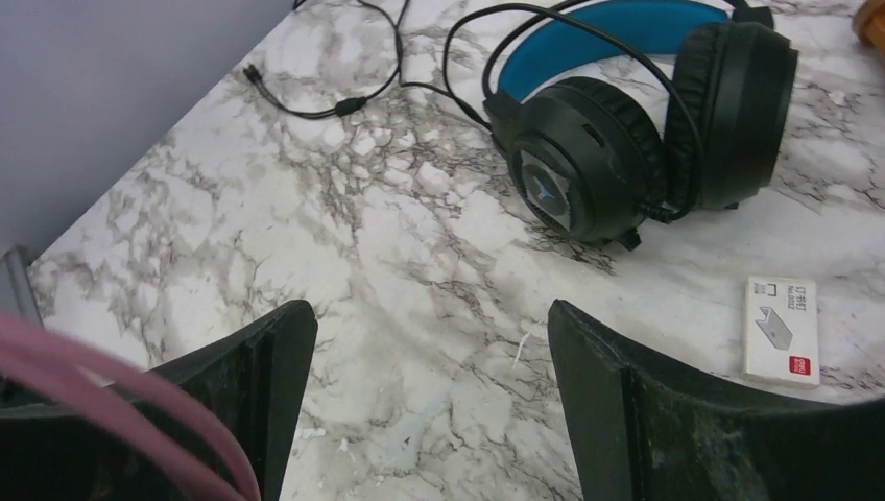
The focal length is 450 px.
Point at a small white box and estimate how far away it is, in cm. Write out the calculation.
Pixel: (782, 297)
Edges: (781, 382), (783, 277)
Size in the image = sqrt((783 - 781)^2 + (382 - 277)^2) = 105 px
Physical size ≈ 5.6 cm
Depth = focal length * physical size / size in the image = 450 * 5.6 / 105 = 24.0 cm
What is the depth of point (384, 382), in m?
0.31
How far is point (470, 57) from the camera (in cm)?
43.3
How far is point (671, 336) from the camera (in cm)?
26.2
